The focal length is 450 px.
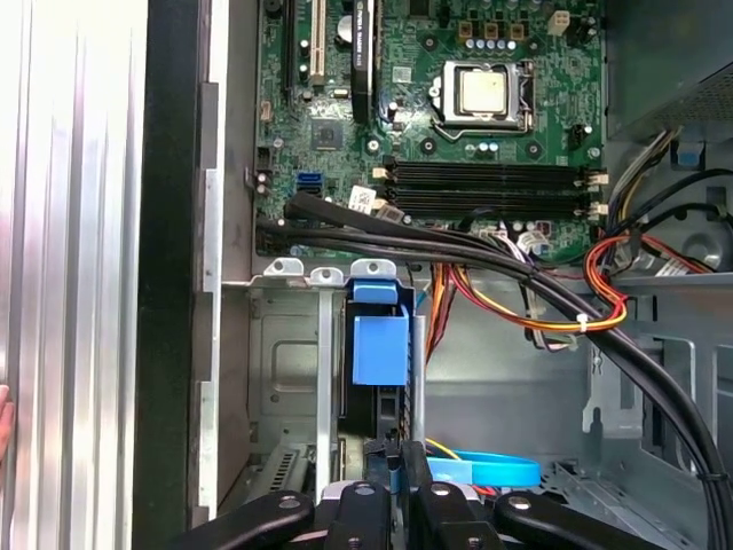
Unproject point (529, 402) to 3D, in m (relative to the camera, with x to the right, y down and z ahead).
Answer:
(0.119, 0.089, 0.331)

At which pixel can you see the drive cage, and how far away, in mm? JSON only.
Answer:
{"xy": [286, 345], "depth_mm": 323}

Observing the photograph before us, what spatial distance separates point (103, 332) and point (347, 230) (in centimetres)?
20.5

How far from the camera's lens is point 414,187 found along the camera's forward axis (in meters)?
0.310

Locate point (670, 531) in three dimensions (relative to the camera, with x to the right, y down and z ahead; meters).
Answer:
(0.165, 0.136, 0.244)

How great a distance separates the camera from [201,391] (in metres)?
0.160

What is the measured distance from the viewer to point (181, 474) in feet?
0.501

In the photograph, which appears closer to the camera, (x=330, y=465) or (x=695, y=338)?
(x=330, y=465)

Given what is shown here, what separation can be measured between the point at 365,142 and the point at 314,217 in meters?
0.090

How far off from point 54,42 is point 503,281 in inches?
14.71

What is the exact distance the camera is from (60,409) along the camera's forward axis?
0.321 m

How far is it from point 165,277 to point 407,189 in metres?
0.193

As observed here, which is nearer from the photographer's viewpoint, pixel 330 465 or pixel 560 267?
pixel 330 465

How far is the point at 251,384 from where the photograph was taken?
12.55 inches

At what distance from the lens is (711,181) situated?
1.084 feet

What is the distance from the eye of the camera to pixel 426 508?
10.1 cm

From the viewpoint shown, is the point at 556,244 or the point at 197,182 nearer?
the point at 197,182

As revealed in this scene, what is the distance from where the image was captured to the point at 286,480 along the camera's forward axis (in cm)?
25.7
